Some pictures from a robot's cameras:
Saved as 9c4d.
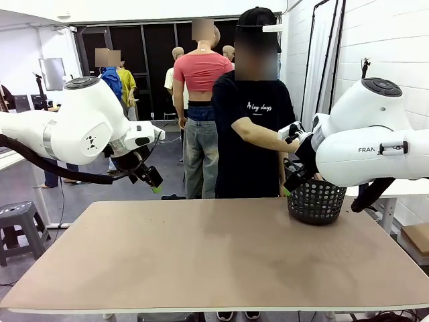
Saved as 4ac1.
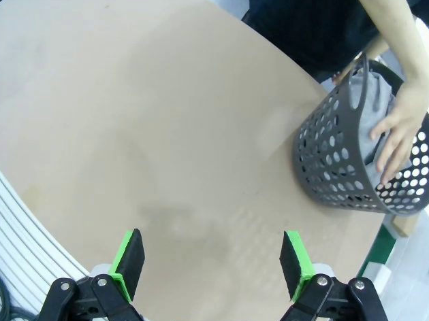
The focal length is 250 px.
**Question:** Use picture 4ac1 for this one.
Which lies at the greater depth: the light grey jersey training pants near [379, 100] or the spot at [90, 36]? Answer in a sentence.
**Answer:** The spot at [90, 36] is more distant.

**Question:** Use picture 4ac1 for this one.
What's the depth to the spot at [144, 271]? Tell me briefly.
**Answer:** Maybe 0.364 meters.

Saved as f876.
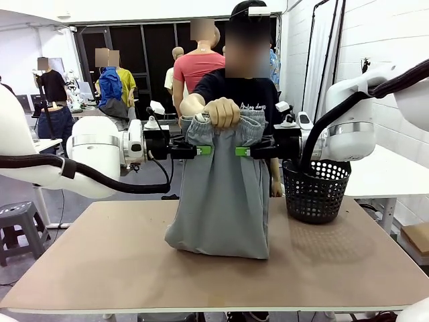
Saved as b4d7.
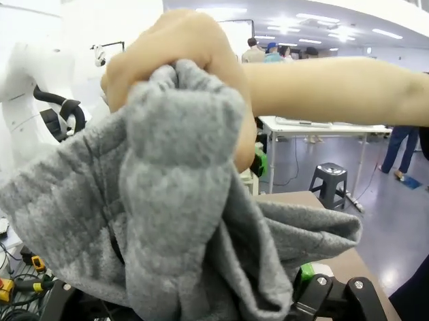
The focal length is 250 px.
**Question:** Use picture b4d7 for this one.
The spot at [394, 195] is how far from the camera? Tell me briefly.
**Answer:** Estimated at 2.300 meters.

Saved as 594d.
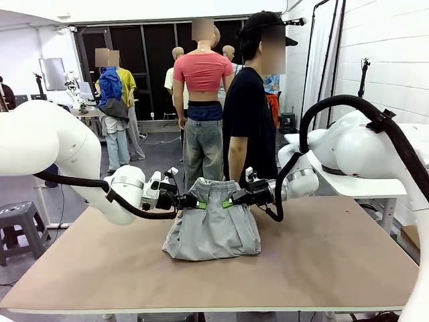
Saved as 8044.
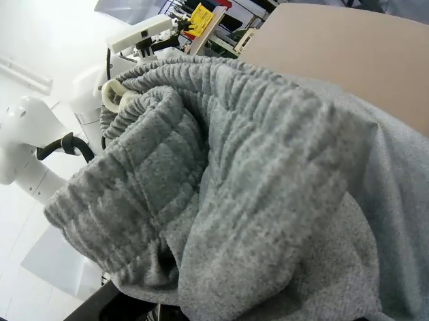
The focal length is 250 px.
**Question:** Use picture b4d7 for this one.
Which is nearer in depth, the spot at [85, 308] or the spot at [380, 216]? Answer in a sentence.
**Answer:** It looks like the spot at [85, 308] is nearer.

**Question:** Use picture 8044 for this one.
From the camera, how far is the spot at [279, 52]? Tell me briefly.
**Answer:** Approximately 0.438 meters.

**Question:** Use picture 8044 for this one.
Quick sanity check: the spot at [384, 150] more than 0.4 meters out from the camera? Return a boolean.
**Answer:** False

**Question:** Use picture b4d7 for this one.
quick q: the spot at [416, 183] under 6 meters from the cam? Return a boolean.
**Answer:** True

